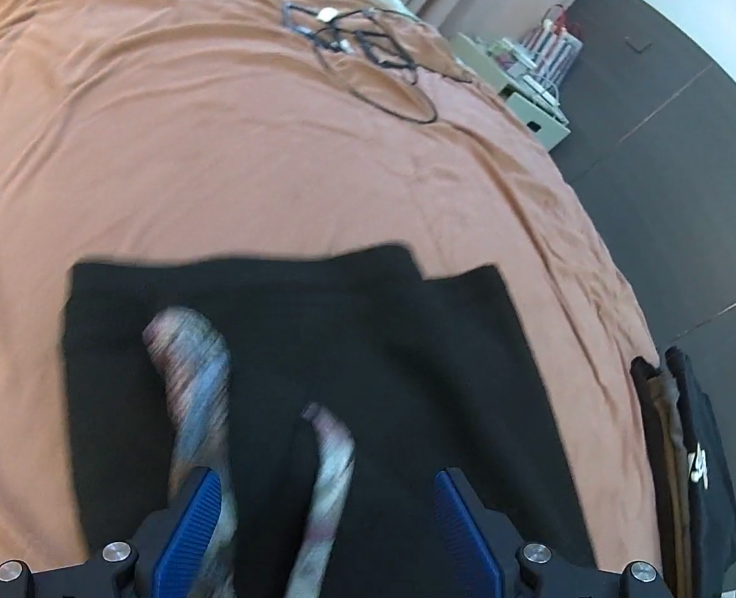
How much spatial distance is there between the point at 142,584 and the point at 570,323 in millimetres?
417

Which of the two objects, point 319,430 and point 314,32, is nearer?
point 319,430

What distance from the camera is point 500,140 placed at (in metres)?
0.54

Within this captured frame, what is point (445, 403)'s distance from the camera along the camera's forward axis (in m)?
0.21

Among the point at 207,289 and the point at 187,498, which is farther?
the point at 207,289

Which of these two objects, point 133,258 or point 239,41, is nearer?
point 133,258

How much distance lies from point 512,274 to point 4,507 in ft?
1.33

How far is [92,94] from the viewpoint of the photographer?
0.747ft

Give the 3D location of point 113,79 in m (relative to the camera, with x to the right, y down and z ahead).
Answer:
(-0.203, -0.201, 0.246)

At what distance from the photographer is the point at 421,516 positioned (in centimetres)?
16.8

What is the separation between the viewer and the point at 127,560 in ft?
0.18

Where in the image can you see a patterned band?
(206,412)

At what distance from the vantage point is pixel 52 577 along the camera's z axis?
4.7cm

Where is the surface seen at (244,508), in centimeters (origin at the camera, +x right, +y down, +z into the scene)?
(-4.7, 7.9, 12.9)

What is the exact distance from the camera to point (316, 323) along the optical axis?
201 mm

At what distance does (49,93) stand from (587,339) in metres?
0.56

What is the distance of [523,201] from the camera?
1.520 feet

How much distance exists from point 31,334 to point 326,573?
0.18m
